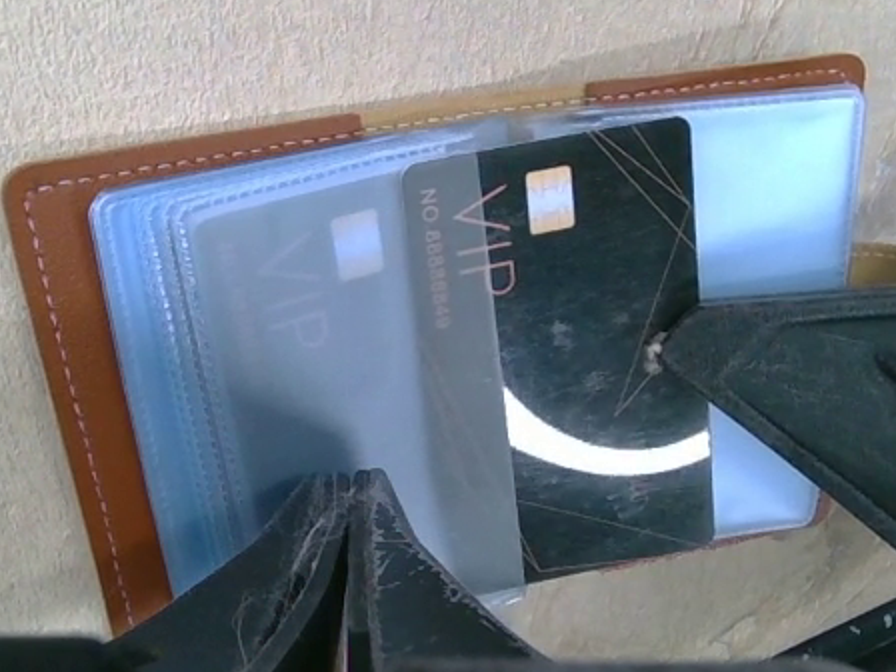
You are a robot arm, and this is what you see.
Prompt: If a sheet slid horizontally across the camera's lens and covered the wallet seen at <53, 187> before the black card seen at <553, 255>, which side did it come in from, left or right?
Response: Left.

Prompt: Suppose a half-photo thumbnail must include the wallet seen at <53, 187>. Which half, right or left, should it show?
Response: Left.

